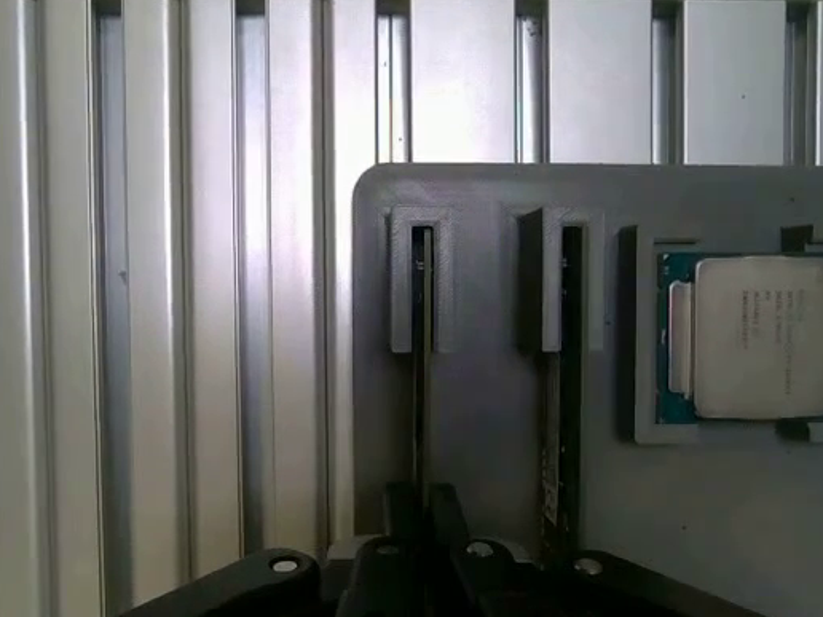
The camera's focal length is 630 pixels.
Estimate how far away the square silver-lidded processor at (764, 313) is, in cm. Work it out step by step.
True size ≈ 4.2 cm
Opposite edges: (764, 255), (764, 418)
Size in the image = 418 − 255 = 163 px
Distance from the camera = focal length × true size / size in the image = 630 × 4.2 / 163 = 16.2 cm
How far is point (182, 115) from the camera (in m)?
0.178
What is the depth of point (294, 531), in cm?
18.0
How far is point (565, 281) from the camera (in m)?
0.152
